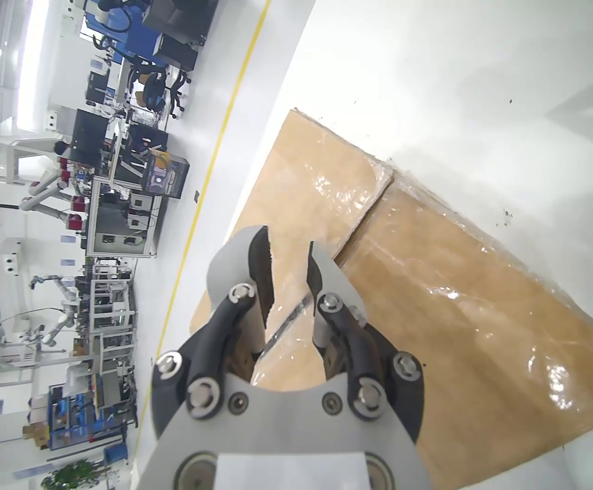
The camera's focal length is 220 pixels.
Input: The box near (440,286) is how far from the camera?
Output: ~10 centimetres.
Input: Roughly how much farther back than the spot at (311,315) is the spot at (89,131)?
Output: ~236 centimetres.
Input: Check which of the spot at (141,15) and the spot at (327,151) is farther from the camera.
Output: The spot at (141,15).
